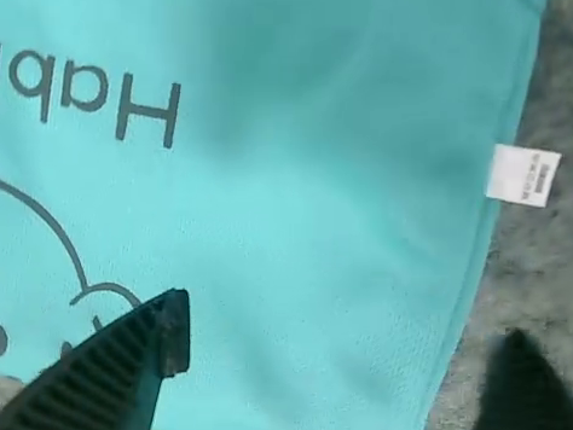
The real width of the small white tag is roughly 0.7 inches.
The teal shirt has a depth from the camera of 6.5 inches.
